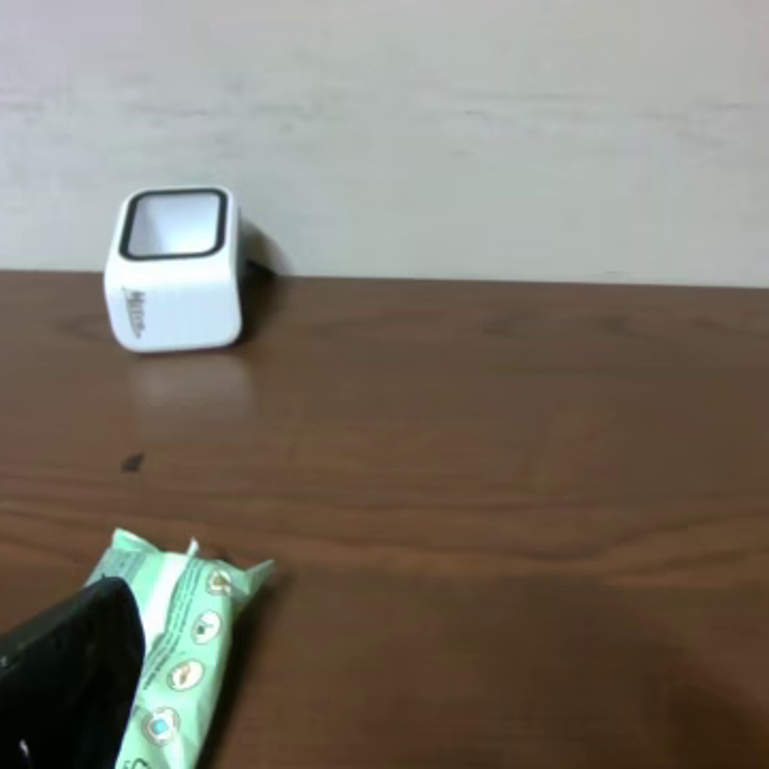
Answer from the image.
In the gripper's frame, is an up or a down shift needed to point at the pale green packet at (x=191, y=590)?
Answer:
Shift down.
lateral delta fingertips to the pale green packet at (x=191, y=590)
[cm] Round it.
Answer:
For the pale green packet at (x=191, y=590): 11cm left.
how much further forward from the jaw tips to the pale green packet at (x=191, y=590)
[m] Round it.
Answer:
That'd be 0.13m.
